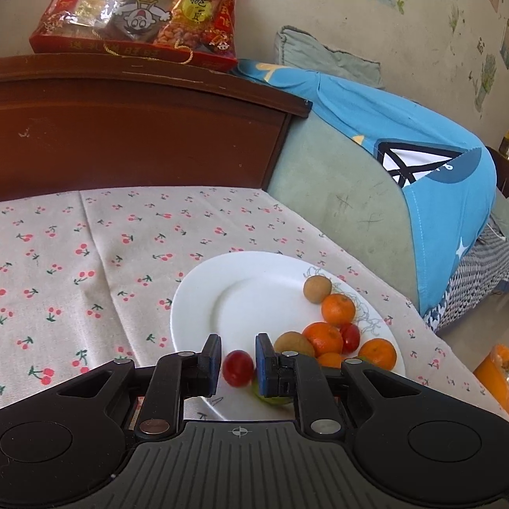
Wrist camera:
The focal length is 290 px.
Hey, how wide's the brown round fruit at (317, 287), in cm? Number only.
2.6
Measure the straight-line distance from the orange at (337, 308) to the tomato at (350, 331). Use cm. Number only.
2.4
